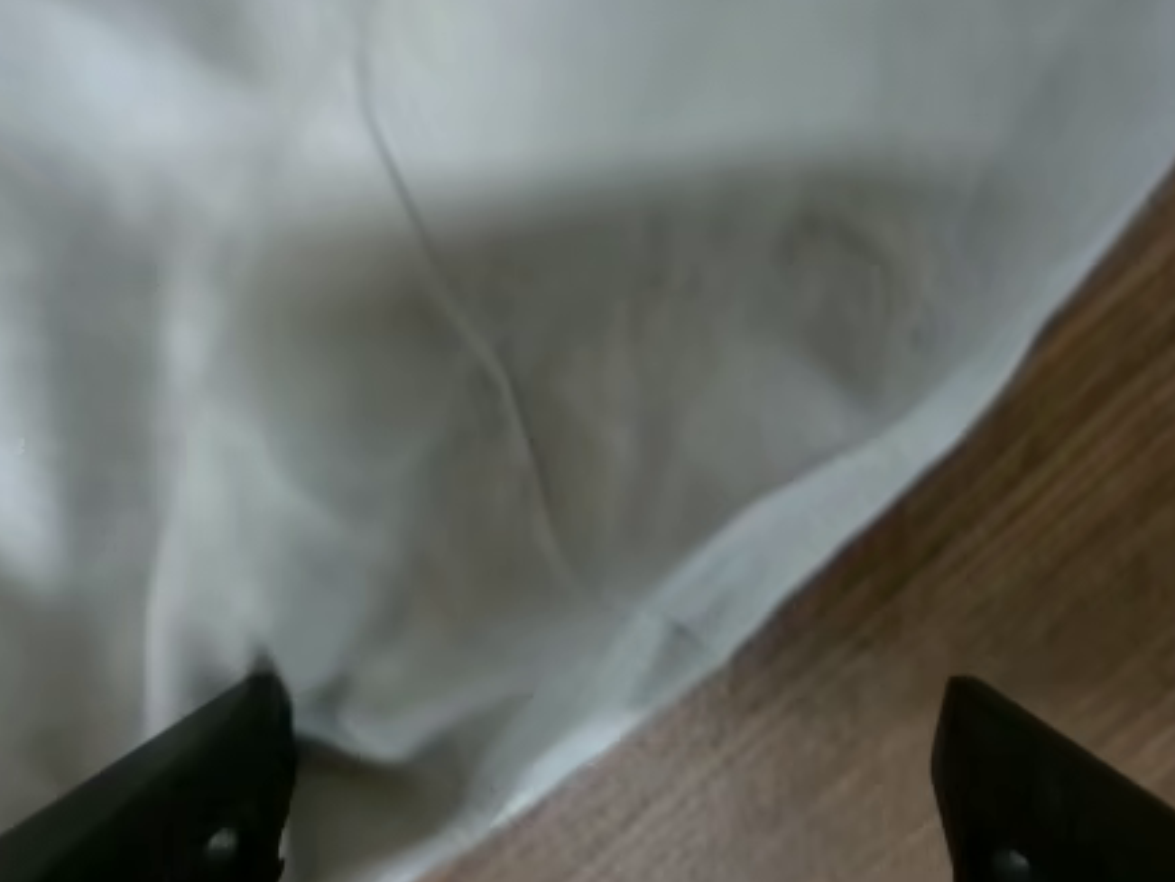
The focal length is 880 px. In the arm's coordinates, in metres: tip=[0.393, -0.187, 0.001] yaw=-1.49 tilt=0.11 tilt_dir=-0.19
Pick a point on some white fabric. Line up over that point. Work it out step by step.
White fabric: pixel (201, 418)
Spot straight below the gripper: (611, 677)
Gap right in the image ≈ -0.042 m
Gap up in the image ≈ 0.032 m
Image right, in the arm's axes = (cos(yaw), sin(yaw)) = (cos(-1.49), sin(-1.49)) = (0.081, -0.997)
Image up, in the arm's axes = (-sin(yaw), cos(yaw)) = (0.997, 0.081)
Move = gap right × image right + gap up × image up = -0.042 × (0.081, -0.997) + 0.032 × (0.997, 0.081) = (0.029, 0.044) m
Target = tip + move = (0.393, -0.187) + (0.029, 0.044) = (0.422, -0.143) m
Length of the move = √(0.029² + 0.044²) = 0.053 m
Lined up to begin with (within 0.02 m)? 0.053 ≥ 0.02, so no
